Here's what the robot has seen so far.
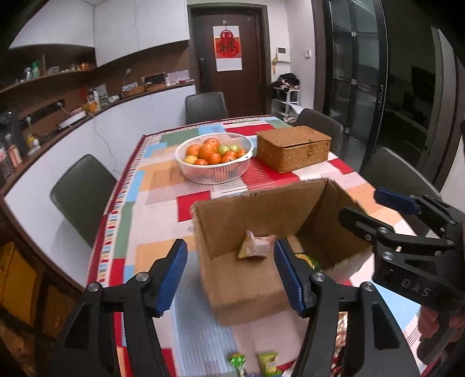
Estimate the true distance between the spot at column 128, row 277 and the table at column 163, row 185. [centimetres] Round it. 32 centimeters
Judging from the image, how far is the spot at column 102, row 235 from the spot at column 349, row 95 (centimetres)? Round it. 198 centimeters
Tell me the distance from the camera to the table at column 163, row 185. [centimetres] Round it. 55 centimeters
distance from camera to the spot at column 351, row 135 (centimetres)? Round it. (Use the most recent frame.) 137 centimeters
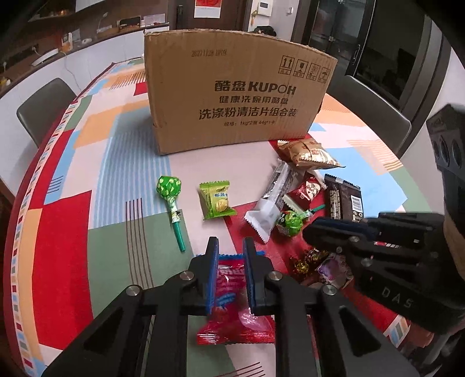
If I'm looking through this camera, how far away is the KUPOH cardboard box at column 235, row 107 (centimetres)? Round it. 19 centimeters
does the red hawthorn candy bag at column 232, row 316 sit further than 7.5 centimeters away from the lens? yes
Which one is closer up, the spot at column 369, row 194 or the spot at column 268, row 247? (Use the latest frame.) the spot at column 268, row 247
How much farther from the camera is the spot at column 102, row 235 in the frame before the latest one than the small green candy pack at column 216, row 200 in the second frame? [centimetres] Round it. 22 centimeters
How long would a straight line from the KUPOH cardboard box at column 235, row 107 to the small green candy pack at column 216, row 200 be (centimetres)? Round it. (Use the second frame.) 11 centimeters
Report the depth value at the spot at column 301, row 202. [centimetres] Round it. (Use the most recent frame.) 18 centimeters
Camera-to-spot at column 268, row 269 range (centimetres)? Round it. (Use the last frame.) 9 centimeters
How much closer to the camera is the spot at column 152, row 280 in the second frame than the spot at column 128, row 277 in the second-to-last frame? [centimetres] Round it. 18 centimeters
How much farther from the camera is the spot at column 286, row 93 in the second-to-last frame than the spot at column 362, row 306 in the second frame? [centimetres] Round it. 166 centimeters
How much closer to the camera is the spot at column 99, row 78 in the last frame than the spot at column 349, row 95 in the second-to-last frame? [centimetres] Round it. 72 centimeters
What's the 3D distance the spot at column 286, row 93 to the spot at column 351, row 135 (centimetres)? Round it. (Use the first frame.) 91 centimeters
